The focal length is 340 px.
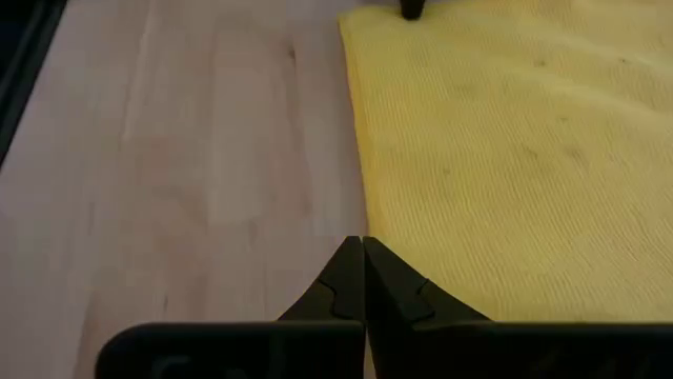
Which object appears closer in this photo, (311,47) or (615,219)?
(615,219)

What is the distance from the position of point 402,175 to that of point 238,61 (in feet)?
0.369

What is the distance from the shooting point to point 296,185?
5.96 inches

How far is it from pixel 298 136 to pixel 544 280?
12.6 cm

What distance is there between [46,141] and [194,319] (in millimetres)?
123

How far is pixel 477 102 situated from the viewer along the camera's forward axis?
0.189 meters

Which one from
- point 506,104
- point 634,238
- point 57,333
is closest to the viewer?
point 57,333

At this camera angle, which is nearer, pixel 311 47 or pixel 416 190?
pixel 416 190

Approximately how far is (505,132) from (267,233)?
0.436ft

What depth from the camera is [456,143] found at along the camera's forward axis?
0.579 ft

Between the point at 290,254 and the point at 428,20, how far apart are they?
0.161 metres

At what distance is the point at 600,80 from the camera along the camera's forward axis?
182 millimetres

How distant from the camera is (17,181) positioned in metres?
0.155

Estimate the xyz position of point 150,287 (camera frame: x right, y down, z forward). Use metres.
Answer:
(-0.072, 0.037, 0.130)

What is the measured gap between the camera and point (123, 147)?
164 millimetres

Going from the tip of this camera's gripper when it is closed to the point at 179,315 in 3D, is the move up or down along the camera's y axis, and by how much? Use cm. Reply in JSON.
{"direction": "down", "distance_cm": 2.7}

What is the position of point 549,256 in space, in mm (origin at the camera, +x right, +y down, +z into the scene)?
(93, 29, 149)

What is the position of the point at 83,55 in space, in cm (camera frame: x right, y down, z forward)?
(-14.9, -8.0, 19.9)

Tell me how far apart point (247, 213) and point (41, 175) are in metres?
0.101

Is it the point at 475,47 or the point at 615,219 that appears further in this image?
the point at 475,47

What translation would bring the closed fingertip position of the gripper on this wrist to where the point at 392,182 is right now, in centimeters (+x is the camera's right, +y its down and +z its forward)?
(1.6, -2.3, 5.7)

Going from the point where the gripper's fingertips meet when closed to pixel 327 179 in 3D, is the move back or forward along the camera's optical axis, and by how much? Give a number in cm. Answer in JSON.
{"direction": "forward", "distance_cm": 4.4}

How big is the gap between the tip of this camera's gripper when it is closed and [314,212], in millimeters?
42

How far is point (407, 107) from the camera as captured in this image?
0.182 meters

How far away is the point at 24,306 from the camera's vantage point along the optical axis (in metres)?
0.127

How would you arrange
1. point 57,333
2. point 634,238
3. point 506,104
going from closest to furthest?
point 57,333 → point 634,238 → point 506,104

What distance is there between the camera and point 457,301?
66mm
